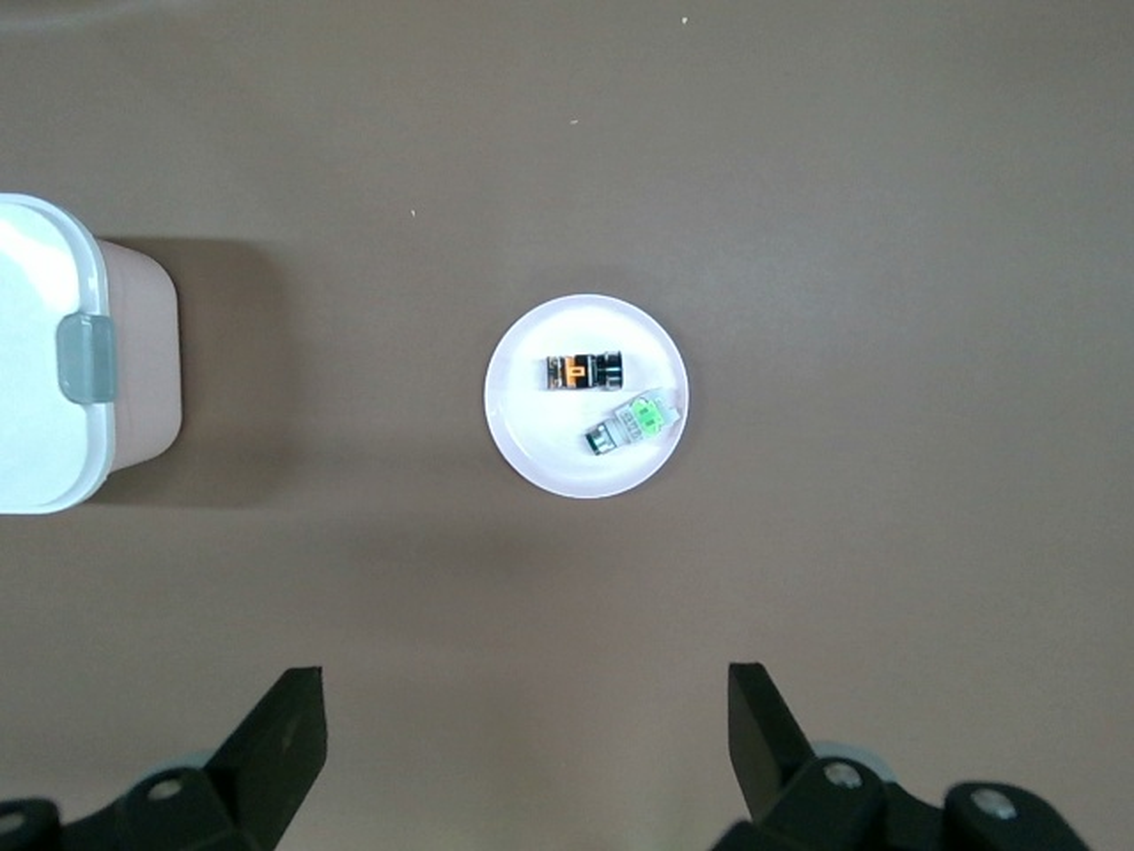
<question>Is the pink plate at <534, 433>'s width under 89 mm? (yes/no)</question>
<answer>No</answer>
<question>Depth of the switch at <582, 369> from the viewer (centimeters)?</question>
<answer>Approx. 62.1 cm</answer>
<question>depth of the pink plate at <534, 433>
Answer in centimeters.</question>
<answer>Approx. 63.5 cm</answer>
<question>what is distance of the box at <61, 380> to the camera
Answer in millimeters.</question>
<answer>Approx. 499 mm</answer>
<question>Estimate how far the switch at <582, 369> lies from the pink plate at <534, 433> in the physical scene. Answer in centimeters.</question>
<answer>Approx. 7.4 cm</answer>
